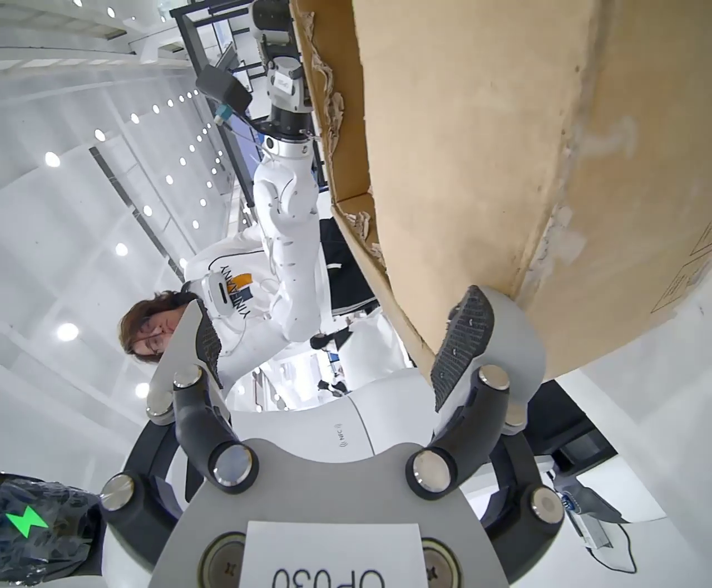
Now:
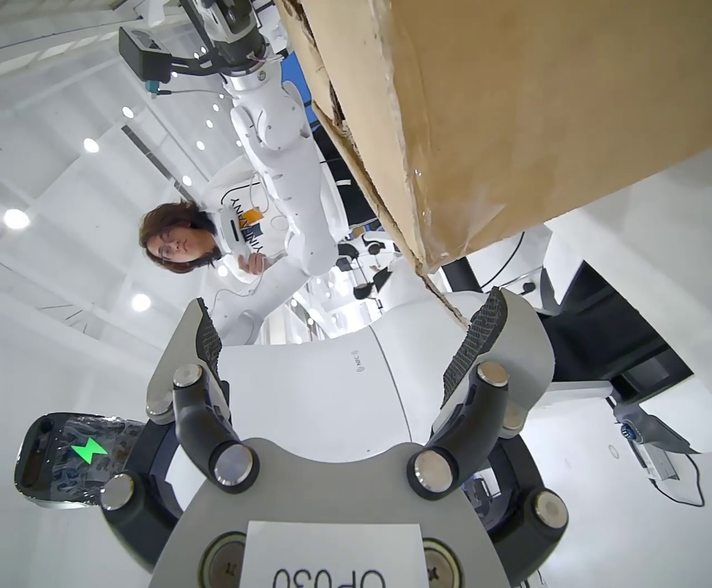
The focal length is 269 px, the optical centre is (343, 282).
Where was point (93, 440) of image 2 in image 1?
[32, 509]
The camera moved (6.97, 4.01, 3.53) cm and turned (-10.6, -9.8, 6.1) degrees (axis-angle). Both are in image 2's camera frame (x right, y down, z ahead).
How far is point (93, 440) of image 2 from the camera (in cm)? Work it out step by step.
In image 1: (32, 509)
Lens distortion: too large to triangulate
Depth ≈ 44.5 cm
